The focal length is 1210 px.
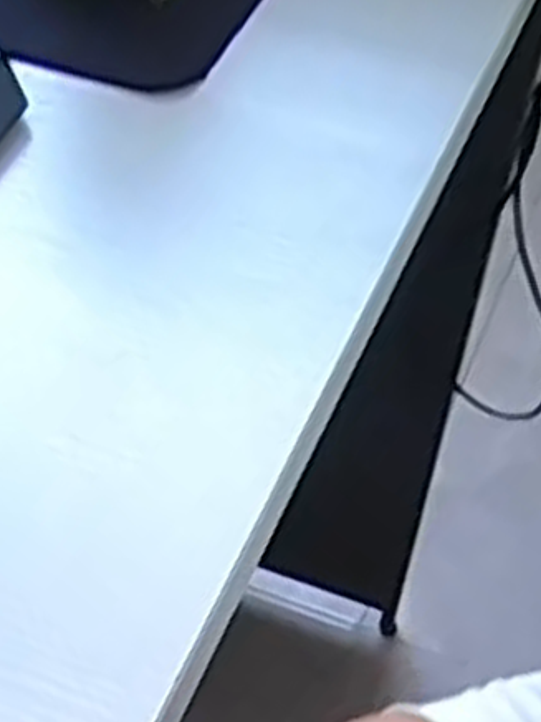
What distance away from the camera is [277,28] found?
0.563m

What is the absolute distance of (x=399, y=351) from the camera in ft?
3.851

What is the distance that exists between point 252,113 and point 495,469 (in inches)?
33.34

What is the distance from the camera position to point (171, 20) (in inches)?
22.31

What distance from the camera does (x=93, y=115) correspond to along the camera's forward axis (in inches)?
20.64

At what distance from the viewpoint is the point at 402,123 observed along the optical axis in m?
0.530

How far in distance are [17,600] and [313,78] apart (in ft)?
0.902

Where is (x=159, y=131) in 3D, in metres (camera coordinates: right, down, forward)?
(-0.047, -0.094, 0.523)

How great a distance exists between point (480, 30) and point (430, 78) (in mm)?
41

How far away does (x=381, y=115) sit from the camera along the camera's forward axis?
53.6cm

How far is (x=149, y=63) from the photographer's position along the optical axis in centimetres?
54.6

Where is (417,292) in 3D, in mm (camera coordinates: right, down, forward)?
(131, -59, 1131)

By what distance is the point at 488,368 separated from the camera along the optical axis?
4.468 feet

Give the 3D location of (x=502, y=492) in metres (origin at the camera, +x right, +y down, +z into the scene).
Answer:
(0.243, 0.141, 1.303)

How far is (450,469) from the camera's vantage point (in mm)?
1323
